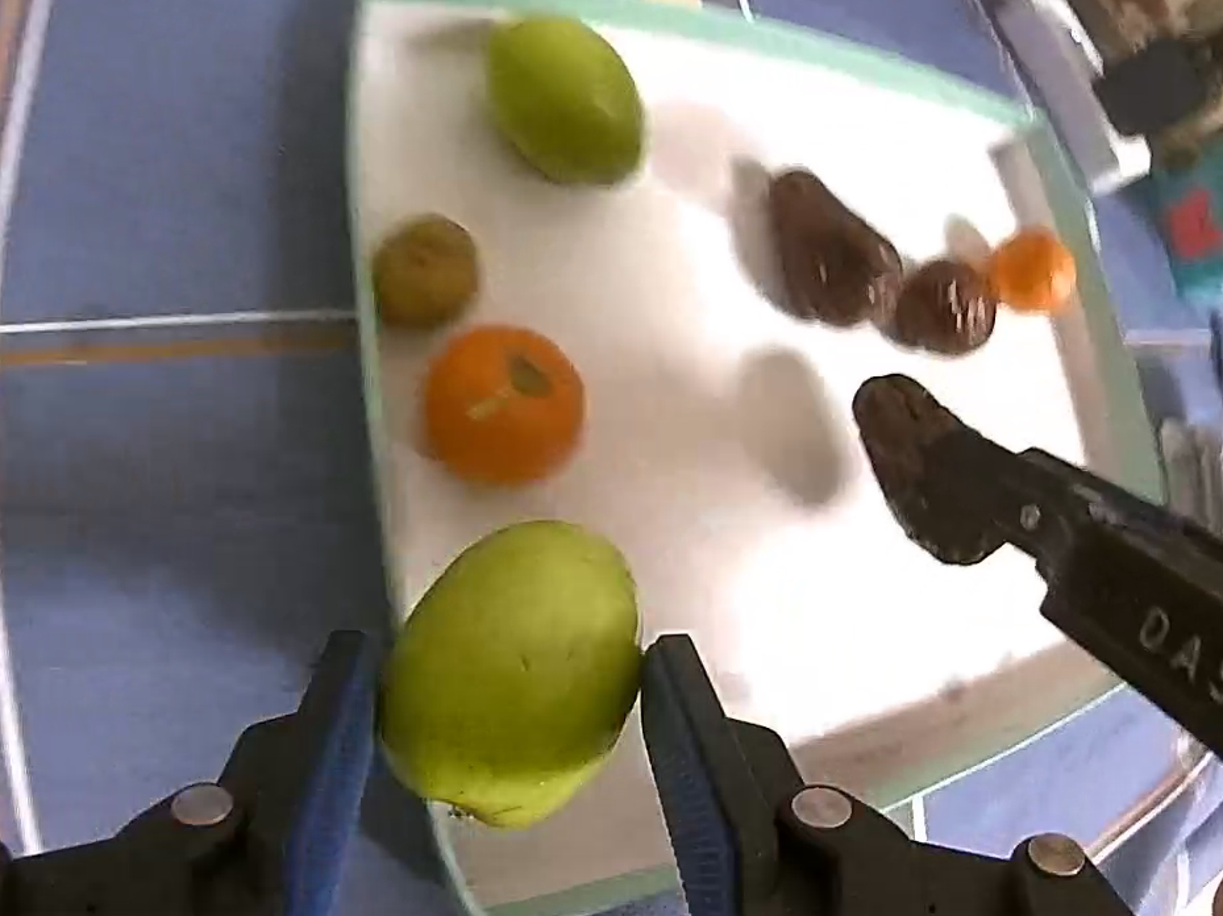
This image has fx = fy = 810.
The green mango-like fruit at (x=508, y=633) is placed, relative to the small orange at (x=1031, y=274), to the left in this shot.
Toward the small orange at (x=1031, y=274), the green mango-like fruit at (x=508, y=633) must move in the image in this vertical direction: up.
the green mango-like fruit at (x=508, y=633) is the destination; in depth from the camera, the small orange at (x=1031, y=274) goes closer
